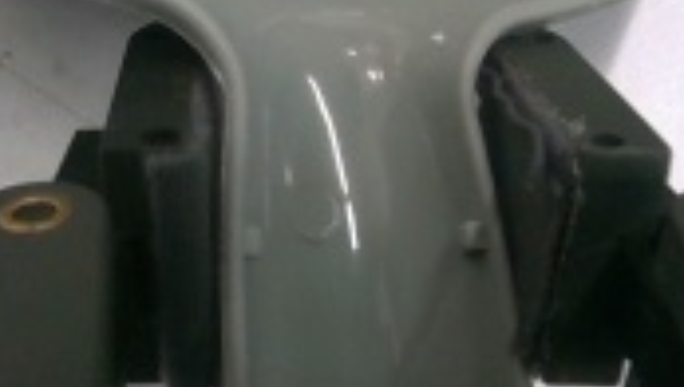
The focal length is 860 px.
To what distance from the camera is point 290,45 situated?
0.097 m

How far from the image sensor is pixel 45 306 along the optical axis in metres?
0.065

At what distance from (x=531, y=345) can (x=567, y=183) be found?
0.017 metres

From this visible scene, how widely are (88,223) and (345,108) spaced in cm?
3.3

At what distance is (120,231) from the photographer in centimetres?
7.9

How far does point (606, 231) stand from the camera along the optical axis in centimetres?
8.2

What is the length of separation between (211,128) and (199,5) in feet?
0.051

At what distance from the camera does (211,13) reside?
0.093m

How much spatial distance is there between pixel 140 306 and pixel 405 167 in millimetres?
31

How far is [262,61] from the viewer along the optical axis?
0.096 meters

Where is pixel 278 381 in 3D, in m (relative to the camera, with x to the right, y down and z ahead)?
(-0.006, 0.018, 0.082)

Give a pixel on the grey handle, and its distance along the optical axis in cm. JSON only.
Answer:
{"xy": [357, 345], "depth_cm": 8.5}

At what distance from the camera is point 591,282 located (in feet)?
0.275

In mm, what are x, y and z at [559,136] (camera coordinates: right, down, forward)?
(21, -6, 83)

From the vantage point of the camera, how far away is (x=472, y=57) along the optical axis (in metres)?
0.097
